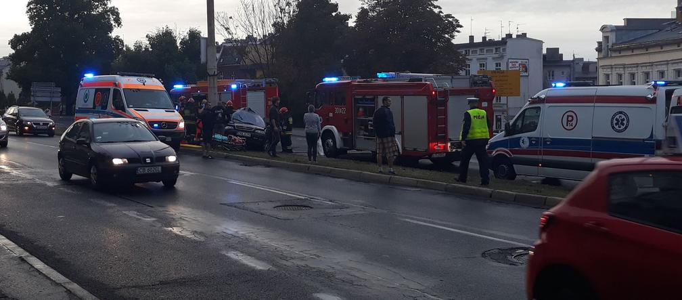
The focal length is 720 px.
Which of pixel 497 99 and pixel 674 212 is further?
pixel 497 99

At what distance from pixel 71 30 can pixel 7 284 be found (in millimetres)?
78507

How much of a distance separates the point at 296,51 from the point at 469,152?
41713 millimetres

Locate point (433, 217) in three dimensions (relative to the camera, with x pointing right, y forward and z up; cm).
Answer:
(146, 1139, -107)

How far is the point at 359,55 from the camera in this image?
5159 cm

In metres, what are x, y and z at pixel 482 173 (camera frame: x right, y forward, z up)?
(2.93, 14.89, -0.48)

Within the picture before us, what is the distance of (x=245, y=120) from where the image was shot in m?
25.5

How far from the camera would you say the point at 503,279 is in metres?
7.36

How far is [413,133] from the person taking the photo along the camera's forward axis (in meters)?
20.8

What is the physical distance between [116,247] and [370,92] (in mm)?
14181

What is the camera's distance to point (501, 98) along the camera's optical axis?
248ft

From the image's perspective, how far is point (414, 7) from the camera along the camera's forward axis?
49562mm

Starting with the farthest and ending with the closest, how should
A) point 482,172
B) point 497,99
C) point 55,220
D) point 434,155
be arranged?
1. point 497,99
2. point 434,155
3. point 482,172
4. point 55,220

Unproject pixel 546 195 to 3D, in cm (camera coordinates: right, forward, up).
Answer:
(375, 1317, -83)

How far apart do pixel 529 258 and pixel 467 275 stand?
202 centimetres

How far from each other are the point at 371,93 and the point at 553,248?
17220 millimetres

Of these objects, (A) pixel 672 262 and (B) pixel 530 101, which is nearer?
(A) pixel 672 262

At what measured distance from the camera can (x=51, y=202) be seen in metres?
12.6

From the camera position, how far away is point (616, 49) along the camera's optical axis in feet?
197

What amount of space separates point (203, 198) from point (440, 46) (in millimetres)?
38641

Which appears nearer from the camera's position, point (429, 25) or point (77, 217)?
point (77, 217)

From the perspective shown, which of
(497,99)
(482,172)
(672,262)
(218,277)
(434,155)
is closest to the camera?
(672,262)

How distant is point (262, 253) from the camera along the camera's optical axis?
857cm
